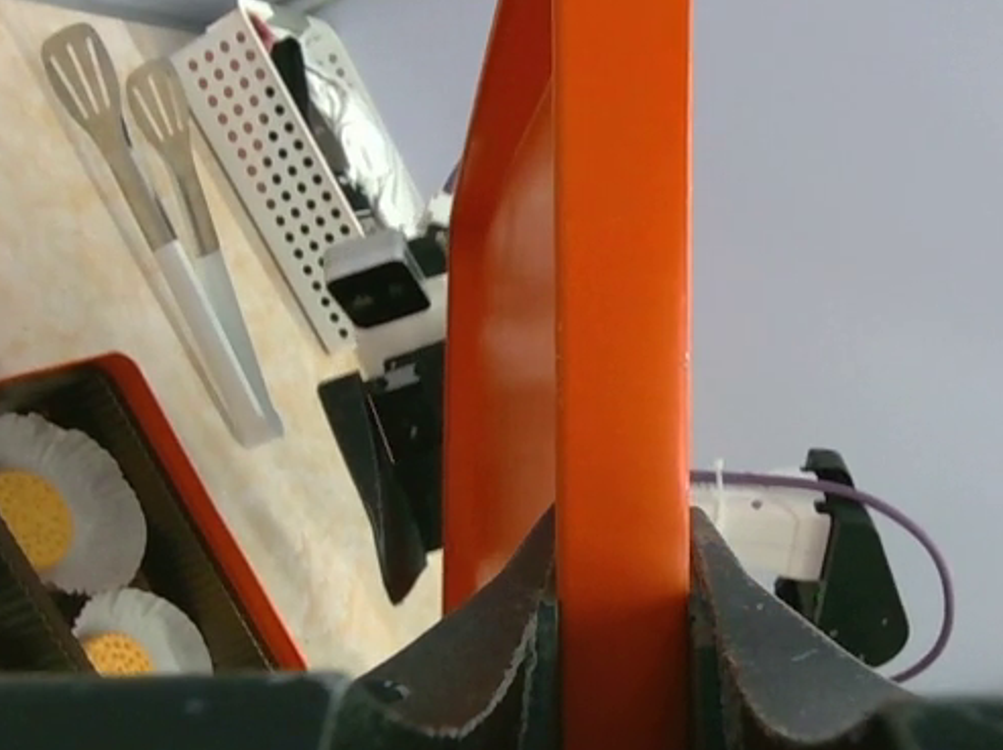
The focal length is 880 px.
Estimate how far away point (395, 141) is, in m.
0.896
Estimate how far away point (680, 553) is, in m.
0.104
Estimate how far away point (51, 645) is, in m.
0.351
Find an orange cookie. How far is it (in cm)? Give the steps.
Pixel: (27, 501)
Edge pixels: (10, 472), (62, 555)
Size in the image = sqrt((62 - 10)^2 + (555 - 472)^2) = 98 px
True size ≈ 4.4 cm
Distance = focal length * true size / size in the image = 880 * 4.4 / 98 = 39.5 cm
